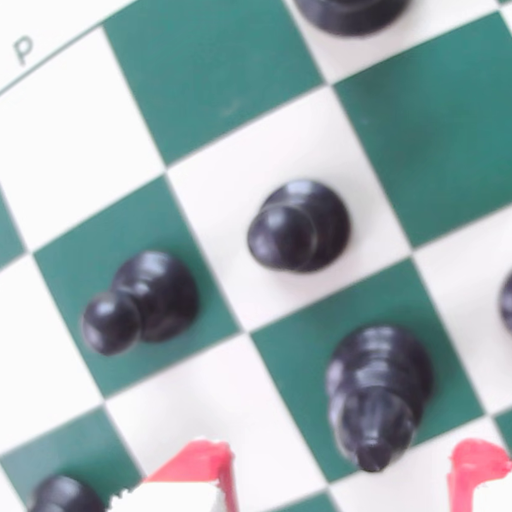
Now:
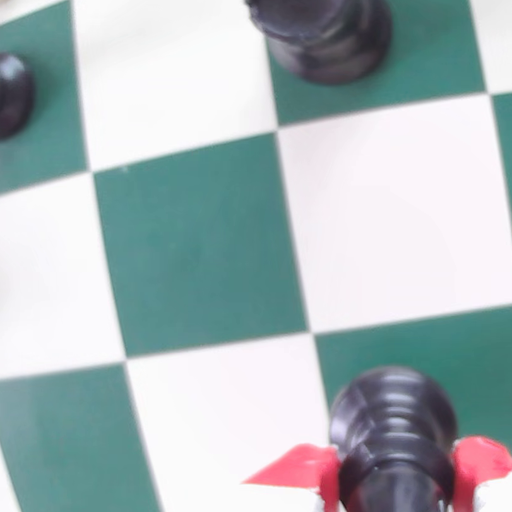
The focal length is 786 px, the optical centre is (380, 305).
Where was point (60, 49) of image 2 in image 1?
out of view
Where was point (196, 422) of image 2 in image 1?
out of view
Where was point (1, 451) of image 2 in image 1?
out of view
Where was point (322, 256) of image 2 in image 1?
out of view
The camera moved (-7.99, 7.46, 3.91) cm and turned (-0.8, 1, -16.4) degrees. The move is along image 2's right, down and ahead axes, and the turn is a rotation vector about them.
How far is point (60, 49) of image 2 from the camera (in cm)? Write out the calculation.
Same point in image 1: out of view, so can't triangulate
Estimated depth ≈ 13.5 cm
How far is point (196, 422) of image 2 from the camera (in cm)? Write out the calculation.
Same point in image 1: out of view, so can't triangulate
Estimated depth ≈ 14.5 cm
